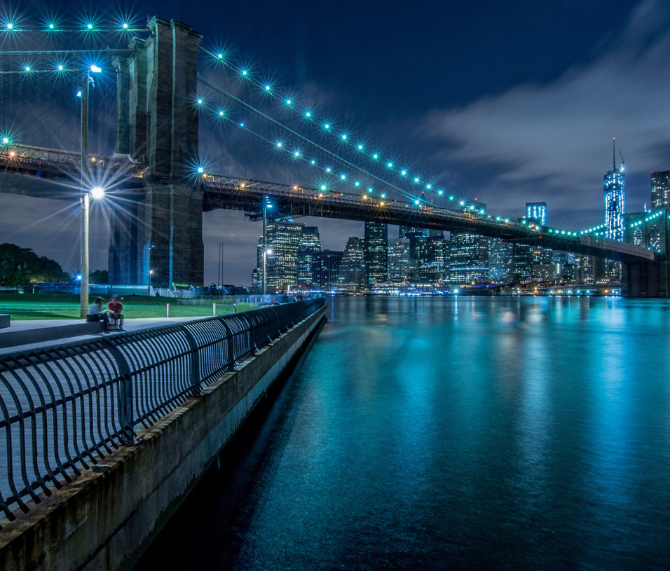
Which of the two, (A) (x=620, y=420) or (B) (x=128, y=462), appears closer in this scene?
(B) (x=128, y=462)

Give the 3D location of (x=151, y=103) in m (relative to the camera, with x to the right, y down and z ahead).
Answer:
(-16.30, -16.13, 50.61)

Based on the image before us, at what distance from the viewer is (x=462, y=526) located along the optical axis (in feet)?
19.3

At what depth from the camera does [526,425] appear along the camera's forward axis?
10124 mm

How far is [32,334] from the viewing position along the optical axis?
13.5 m

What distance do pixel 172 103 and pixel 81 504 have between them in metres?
51.2

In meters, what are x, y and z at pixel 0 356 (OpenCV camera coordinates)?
(-2.26, 0.48, 3.86)

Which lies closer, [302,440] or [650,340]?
[302,440]

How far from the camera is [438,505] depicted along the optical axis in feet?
21.1

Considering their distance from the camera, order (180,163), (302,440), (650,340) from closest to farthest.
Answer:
1. (302,440)
2. (650,340)
3. (180,163)

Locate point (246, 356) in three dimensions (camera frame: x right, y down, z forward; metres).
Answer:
(-1.70, 1.37, 11.06)

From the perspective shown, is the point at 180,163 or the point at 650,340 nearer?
the point at 650,340

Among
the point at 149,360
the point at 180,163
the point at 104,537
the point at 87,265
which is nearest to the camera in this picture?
the point at 104,537

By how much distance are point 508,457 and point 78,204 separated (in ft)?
153

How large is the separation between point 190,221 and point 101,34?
2694 cm

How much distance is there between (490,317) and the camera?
1863 inches

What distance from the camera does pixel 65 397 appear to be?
4.46m

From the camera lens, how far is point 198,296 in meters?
44.3

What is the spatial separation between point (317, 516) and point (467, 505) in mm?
1669

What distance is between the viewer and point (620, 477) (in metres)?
7.44

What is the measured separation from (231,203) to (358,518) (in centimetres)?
6199

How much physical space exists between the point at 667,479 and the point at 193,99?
51.4m

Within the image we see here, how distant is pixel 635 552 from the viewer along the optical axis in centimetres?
540
